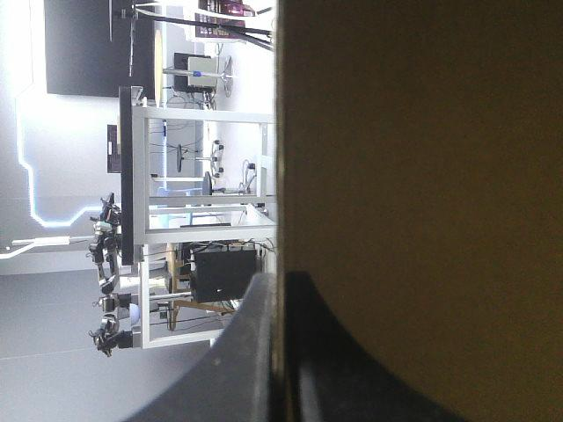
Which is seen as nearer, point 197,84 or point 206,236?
point 206,236

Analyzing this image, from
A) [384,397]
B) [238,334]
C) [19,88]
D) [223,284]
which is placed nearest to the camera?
[384,397]

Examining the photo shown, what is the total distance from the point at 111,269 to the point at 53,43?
2.922 metres

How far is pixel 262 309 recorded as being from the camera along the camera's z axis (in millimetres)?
94

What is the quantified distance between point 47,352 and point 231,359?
3.859 meters

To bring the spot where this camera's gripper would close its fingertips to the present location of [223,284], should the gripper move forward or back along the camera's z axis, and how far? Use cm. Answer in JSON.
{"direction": "forward", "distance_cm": 278.8}

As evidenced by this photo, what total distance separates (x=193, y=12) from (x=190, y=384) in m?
2.632

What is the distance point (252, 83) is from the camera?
3745 millimetres

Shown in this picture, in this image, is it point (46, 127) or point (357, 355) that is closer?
point (357, 355)

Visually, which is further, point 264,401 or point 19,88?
point 19,88

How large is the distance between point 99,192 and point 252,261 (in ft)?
8.131

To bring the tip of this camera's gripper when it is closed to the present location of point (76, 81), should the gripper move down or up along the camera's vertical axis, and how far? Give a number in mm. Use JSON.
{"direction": "up", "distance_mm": 1121}

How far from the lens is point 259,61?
352.8cm

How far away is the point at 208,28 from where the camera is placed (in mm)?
2550

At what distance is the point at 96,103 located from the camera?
14.807ft

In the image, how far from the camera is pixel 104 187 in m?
4.660

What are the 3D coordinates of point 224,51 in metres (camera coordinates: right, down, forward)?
(-0.572, -1.483, 4.688)

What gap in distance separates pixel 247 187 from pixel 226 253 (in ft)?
3.454

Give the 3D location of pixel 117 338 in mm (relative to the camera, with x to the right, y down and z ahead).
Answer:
(-967, 899, 2643)

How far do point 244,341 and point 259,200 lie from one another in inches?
117.68

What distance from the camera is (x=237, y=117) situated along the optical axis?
2013mm

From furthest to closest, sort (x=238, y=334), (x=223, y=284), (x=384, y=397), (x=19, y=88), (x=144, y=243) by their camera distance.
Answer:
1. (x=19, y=88)
2. (x=223, y=284)
3. (x=144, y=243)
4. (x=238, y=334)
5. (x=384, y=397)

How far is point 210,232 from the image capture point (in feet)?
6.574

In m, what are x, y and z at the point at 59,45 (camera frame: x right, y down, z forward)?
(-2.148, -1.417, 4.320)

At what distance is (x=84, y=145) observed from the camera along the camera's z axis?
4.551 metres

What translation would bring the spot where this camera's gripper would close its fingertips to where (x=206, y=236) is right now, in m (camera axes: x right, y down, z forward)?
(-0.332, 0.189, 1.879)

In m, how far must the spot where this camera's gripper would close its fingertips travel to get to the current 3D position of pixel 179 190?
4.907
